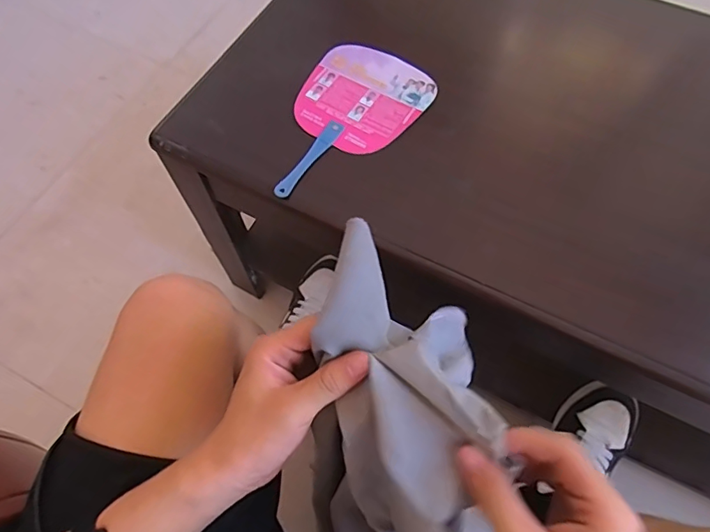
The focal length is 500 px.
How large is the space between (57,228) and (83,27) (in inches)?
26.58

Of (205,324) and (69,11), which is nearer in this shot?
(205,324)

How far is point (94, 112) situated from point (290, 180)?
0.90 m

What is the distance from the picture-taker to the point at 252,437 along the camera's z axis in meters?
0.30

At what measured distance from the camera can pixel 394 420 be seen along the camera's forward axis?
0.28 meters

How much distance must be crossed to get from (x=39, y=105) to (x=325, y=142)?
3.487 ft

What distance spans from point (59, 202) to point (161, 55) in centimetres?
60.2

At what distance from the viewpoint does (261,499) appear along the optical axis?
1.618ft

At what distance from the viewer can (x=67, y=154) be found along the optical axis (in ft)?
3.92

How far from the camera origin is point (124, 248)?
1070 millimetres

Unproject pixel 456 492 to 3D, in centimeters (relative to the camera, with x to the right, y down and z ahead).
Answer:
(5.6, 12.5, 27.5)

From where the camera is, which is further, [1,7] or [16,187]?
[1,7]

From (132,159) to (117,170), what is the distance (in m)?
0.05

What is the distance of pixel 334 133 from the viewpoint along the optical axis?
2.108 feet

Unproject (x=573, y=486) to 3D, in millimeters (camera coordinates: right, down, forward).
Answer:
(112, 113, 254)

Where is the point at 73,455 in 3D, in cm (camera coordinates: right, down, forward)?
(-22.5, 15.1, 39.7)

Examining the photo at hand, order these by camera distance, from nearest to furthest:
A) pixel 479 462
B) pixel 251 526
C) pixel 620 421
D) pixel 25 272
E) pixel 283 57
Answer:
1. pixel 479 462
2. pixel 251 526
3. pixel 620 421
4. pixel 283 57
5. pixel 25 272

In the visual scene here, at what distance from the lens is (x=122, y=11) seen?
4.762 ft

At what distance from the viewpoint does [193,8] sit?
58.69 inches

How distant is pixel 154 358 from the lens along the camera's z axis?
40.6 centimetres

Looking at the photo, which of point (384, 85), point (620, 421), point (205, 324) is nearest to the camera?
point (205, 324)

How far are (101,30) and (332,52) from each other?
3.529 ft

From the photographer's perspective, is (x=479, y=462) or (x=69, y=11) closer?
(x=479, y=462)
